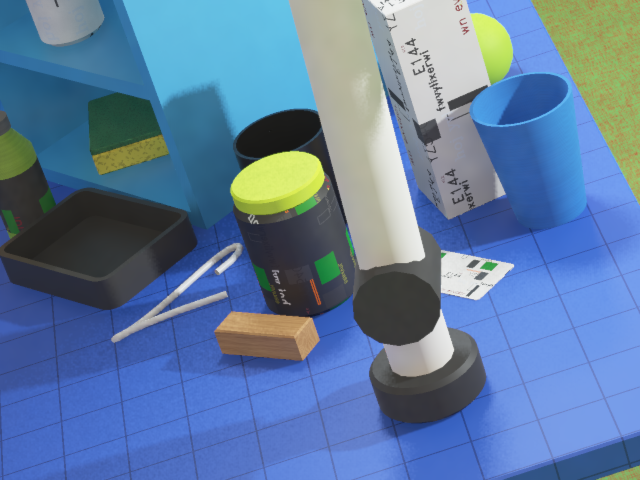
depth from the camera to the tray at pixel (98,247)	235 cm
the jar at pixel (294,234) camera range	210 cm
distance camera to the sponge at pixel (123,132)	245 cm
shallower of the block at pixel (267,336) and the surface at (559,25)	the block at pixel (267,336)
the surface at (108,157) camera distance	244 cm
